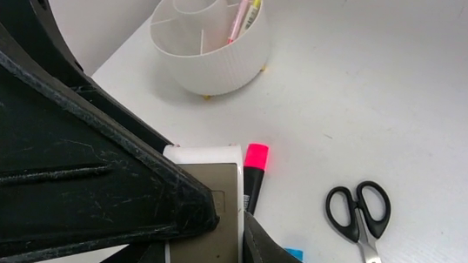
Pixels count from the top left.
- Counting sideways only, which of the scissors located at x=356, y=232 or the pink highlighter located at x=244, y=3 sits farther from the right side of the frame?
= the pink highlighter
- When the scissors located at x=356, y=232 and the pink highlighter located at x=244, y=3 are slid together sideways, which edge of the scissors located at x=356, y=232 makes contact, right or left?
= left
- If the gripper ignored the item closer to the image's top edge, which of the scissors located at x=356, y=232 or the pink highlighter located at x=244, y=3 would it pick?
= the scissors
